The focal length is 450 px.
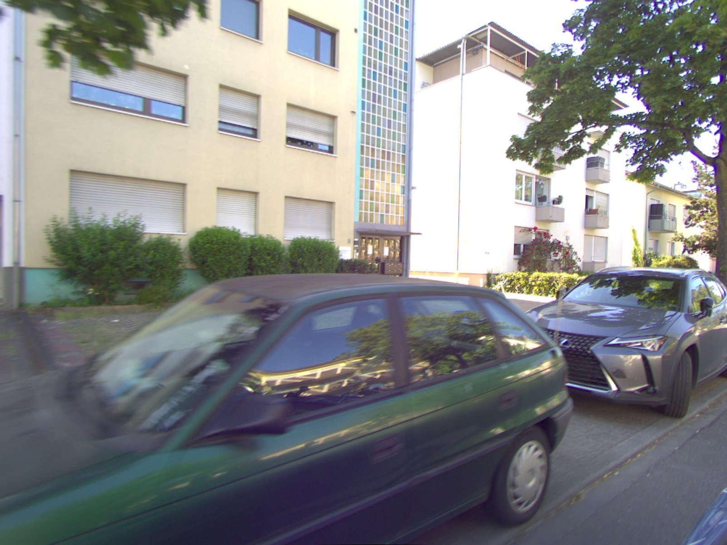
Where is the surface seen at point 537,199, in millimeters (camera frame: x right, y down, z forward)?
(10105, -4064, 25800)

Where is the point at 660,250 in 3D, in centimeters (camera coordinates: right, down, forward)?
(2448, -178, 3646)

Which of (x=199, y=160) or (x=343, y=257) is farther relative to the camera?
(x=343, y=257)

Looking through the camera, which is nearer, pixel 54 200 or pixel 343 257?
pixel 54 200

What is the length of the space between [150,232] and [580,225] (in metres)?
24.3

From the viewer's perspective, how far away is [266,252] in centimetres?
1245

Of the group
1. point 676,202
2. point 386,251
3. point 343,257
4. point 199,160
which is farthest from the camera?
point 676,202

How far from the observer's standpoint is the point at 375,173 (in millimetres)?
16065

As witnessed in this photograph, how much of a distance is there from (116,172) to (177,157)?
1497mm

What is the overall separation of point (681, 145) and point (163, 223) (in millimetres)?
12139

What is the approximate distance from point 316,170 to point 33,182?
288 inches

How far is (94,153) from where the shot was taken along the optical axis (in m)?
10.6

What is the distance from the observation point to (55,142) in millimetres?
10185

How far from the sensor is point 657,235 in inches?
1401

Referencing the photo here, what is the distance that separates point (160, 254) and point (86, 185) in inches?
89.6

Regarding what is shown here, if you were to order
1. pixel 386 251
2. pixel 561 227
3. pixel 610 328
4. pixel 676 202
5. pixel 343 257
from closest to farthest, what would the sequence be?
pixel 610 328, pixel 343 257, pixel 386 251, pixel 561 227, pixel 676 202

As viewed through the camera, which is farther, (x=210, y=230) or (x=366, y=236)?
(x=366, y=236)

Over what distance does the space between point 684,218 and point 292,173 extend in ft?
132

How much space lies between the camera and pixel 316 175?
47.6 ft

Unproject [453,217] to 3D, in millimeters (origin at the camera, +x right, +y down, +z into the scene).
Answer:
(4586, -2680, 22710)

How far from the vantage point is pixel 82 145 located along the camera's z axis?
10516 mm

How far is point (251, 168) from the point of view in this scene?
13.1m

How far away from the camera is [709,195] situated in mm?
31854
